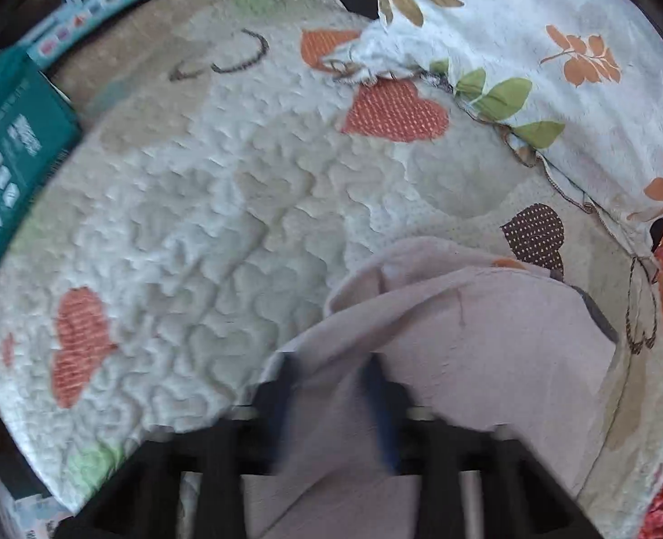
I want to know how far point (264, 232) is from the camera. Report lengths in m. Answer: 0.177 metres
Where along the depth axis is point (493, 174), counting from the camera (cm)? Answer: 20.0 centimetres
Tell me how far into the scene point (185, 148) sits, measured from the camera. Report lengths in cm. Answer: 19.2 centimetres
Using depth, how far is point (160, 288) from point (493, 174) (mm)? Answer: 271 millimetres
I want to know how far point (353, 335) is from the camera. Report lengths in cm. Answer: 12.0 centimetres
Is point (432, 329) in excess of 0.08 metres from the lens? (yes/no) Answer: yes
